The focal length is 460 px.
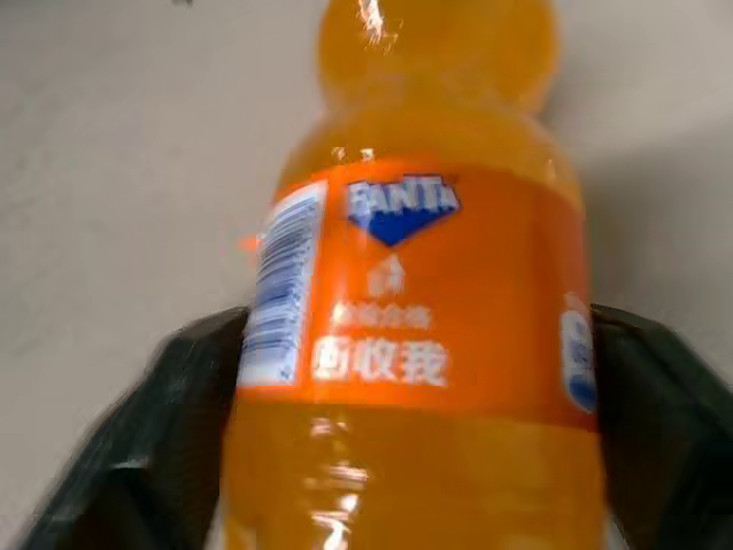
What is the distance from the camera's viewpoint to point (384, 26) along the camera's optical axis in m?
0.085

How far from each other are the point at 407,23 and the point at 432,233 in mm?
45

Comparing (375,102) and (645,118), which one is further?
(645,118)

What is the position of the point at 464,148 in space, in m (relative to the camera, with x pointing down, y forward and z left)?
(-0.019, 0.069, -0.015)

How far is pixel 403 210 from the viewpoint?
6.6 cm

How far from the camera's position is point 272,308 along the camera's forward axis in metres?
0.070

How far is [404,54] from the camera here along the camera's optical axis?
8.4 centimetres

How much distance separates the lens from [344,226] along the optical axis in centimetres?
6.7

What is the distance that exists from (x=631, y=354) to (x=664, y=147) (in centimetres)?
6.9

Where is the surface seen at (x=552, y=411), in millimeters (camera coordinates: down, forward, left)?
(18, 61, -25)

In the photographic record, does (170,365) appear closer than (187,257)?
Yes

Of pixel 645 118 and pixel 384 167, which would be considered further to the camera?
pixel 645 118

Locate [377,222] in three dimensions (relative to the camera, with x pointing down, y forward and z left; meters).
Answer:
(-0.008, 0.066, -0.002)

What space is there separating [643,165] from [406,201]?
3.04 inches

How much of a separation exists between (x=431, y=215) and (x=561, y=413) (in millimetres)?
33

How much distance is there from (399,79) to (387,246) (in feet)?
0.119

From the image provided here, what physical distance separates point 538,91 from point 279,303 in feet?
0.224

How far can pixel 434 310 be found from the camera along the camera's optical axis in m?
0.061

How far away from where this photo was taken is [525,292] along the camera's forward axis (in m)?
0.064

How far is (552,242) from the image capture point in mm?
69

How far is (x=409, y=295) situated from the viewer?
0.062m
